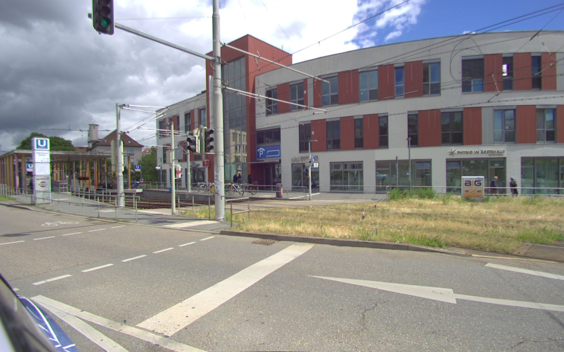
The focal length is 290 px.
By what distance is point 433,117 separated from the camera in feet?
77.4

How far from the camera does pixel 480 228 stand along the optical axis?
27.3 feet

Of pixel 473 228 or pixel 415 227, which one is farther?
pixel 415 227

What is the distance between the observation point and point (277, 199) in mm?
21443

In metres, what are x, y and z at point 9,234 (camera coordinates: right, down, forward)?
(-7.87, 1.69, 8.59)

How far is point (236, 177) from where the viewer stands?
32594mm

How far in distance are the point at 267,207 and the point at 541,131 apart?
2301 centimetres

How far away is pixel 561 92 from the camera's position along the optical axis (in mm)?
22441

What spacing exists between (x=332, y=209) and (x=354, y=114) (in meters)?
14.0

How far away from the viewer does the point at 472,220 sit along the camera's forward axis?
9.52m

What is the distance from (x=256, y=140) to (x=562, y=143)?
2599 cm

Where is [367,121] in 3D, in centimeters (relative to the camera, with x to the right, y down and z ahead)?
(776, -450, 2527)

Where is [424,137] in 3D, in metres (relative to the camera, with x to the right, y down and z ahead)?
(11.92, -2.95, 23.83)

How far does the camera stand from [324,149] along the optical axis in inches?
1063

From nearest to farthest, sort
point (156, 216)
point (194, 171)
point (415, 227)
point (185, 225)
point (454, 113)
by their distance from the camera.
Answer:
point (415, 227), point (185, 225), point (156, 216), point (454, 113), point (194, 171)

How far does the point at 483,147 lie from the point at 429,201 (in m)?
9.97

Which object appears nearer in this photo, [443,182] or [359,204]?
[359,204]

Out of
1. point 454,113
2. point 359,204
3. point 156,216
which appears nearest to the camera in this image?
point 156,216

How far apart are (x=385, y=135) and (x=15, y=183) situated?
166ft

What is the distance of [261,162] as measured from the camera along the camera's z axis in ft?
105

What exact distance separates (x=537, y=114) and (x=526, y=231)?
21.7 meters

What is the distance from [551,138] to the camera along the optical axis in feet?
74.0

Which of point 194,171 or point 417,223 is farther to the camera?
point 194,171
